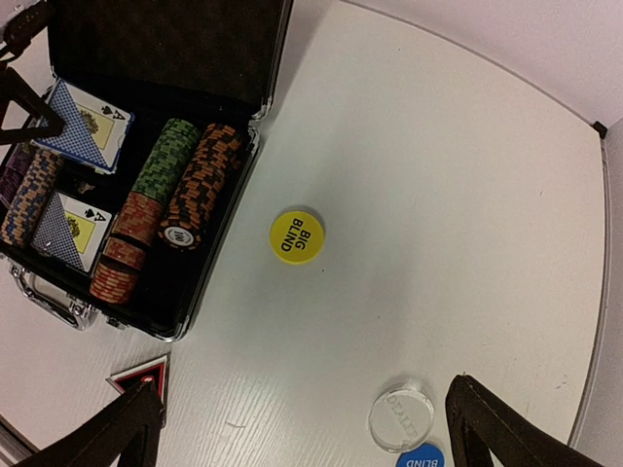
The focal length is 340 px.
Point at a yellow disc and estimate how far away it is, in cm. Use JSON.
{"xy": [297, 233], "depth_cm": 30.9}
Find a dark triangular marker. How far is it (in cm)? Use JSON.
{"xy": [154, 370], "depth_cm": 26.3}
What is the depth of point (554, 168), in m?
0.363
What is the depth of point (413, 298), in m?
0.303
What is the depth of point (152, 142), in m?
0.320
